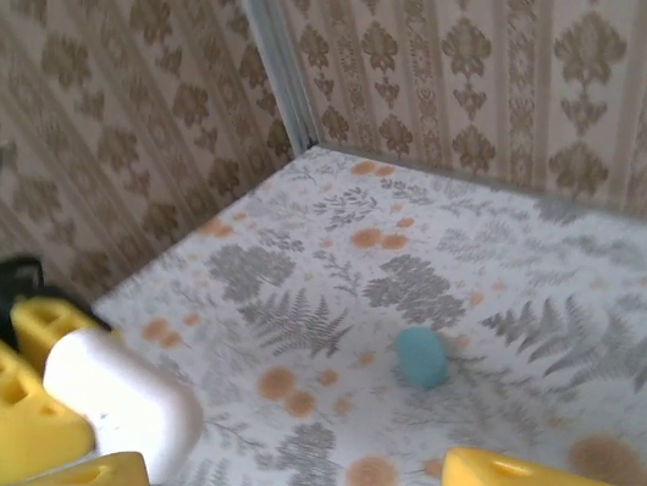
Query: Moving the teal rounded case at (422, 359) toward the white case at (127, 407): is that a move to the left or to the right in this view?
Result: left
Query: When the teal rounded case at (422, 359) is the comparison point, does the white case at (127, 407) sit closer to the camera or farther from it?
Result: closer
